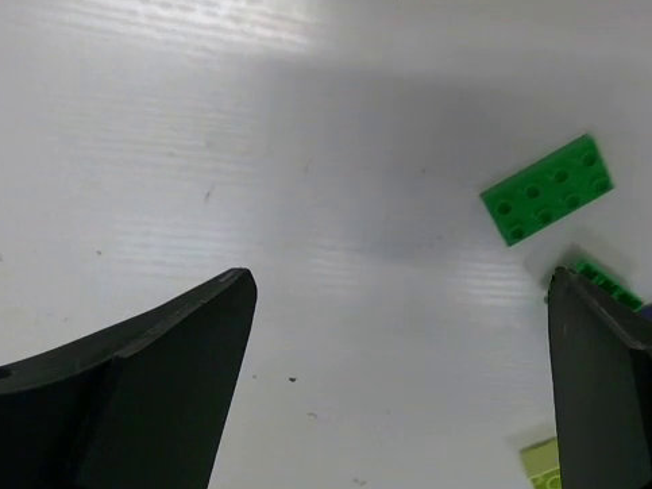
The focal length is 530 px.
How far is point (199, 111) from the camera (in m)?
0.246
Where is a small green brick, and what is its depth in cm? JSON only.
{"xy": [540, 459], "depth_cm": 33.7}
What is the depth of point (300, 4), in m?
0.233
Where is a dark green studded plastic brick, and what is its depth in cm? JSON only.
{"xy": [570, 178], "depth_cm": 26.8}
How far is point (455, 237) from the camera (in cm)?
28.5
